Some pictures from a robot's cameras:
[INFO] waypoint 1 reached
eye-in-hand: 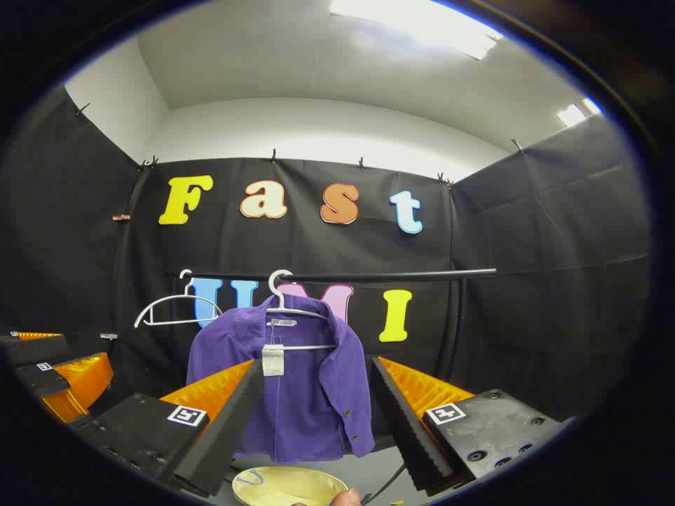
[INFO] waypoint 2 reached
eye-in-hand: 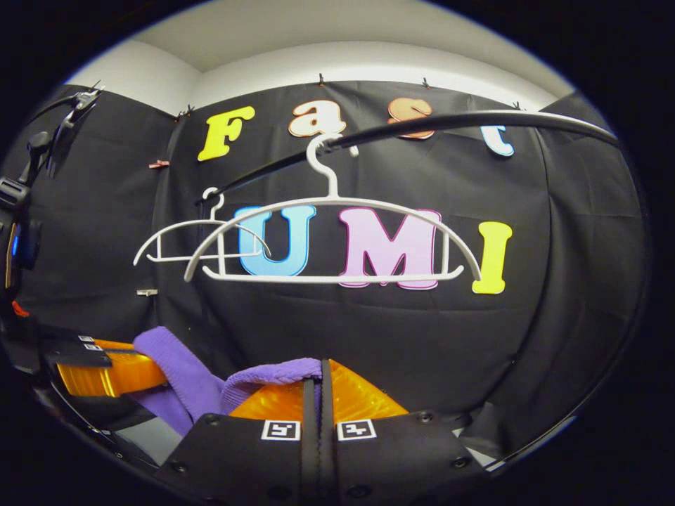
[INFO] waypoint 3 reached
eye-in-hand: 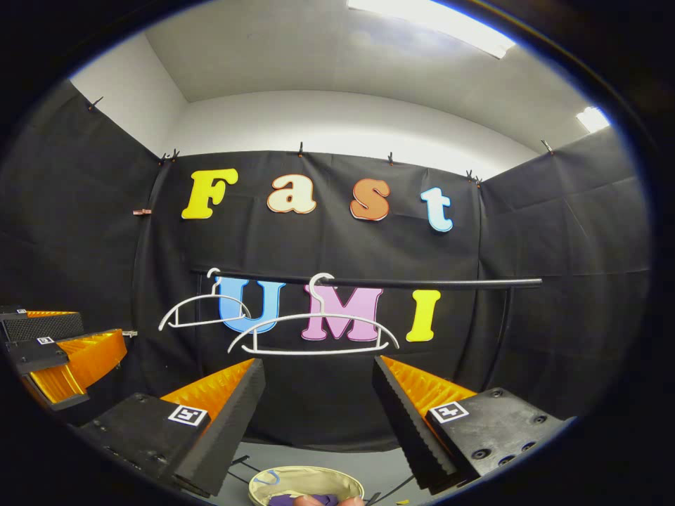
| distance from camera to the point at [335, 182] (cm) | 107 |
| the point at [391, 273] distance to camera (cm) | 104 |
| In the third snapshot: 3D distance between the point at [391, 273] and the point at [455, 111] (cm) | 214 |
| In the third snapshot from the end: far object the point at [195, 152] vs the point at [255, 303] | point at [195, 152] |
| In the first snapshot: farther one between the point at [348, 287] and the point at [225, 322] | point at [348, 287] |
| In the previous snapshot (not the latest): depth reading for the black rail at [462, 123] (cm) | 14 |
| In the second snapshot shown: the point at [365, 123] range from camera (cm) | 74 |
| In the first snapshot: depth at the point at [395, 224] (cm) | 117 |
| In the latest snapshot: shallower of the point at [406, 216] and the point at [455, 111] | point at [406, 216] |
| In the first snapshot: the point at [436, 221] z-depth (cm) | 125 |
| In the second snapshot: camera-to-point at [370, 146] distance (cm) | 74 |
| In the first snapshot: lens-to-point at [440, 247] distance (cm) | 122 |
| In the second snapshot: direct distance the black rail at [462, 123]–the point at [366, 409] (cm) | 24 |
